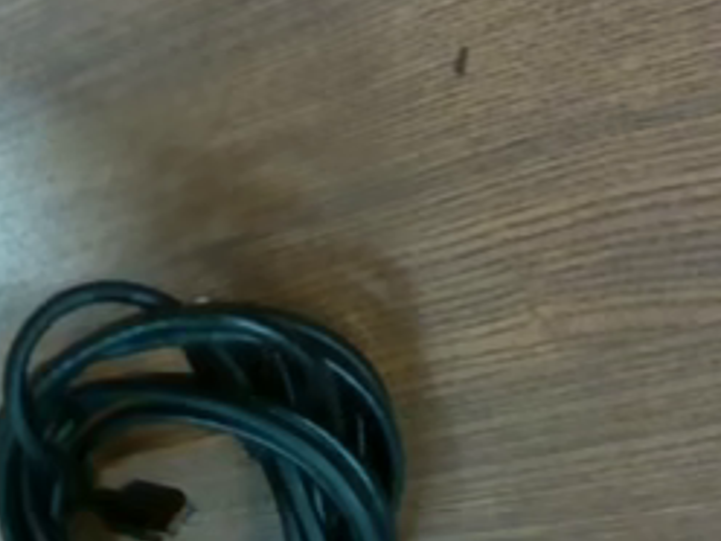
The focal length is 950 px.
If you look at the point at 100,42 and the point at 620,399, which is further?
the point at 100,42

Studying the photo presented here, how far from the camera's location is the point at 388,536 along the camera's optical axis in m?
0.238

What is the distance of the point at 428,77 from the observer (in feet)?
0.797

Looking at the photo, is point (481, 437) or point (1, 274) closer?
point (481, 437)

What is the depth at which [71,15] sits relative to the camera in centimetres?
26.2

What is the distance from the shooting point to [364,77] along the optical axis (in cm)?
24.6

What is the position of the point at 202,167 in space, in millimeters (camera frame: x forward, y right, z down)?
(258, -44, -28)

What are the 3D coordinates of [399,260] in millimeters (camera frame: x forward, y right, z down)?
(248, 9, -2)

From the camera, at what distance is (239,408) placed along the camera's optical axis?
0.235 meters

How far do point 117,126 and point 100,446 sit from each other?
0.306 ft

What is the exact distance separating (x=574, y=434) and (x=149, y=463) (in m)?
0.117

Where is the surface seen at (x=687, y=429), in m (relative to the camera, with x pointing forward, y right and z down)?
(0.237, 0.077, 0.038)

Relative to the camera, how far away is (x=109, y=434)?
0.263m

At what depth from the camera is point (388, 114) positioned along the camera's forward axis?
0.807 ft

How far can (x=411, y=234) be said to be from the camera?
0.811ft

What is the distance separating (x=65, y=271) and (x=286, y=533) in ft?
0.326

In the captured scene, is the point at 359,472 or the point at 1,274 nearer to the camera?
the point at 359,472

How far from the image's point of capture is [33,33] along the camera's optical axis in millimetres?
265

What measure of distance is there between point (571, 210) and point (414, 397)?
61mm

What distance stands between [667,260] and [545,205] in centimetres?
3.1
